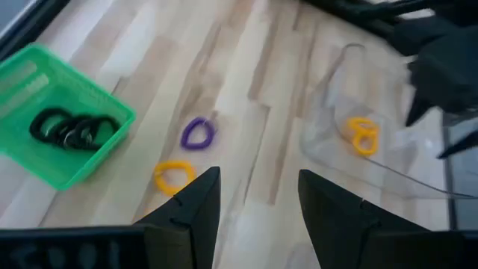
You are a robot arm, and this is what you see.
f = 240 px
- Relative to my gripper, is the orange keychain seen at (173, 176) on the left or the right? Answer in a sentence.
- To grasp the orange keychain seen at (173, 176), the jaws have to slide left.
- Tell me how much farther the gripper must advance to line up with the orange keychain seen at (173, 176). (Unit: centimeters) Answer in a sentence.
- The orange keychain seen at (173, 176) lies ahead of the gripper tips, along the gripper axis, by 19.5 cm.
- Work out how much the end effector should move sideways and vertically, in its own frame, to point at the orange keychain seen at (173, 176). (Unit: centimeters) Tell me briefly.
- Move the gripper 10.3 cm left and 10.9 cm down.
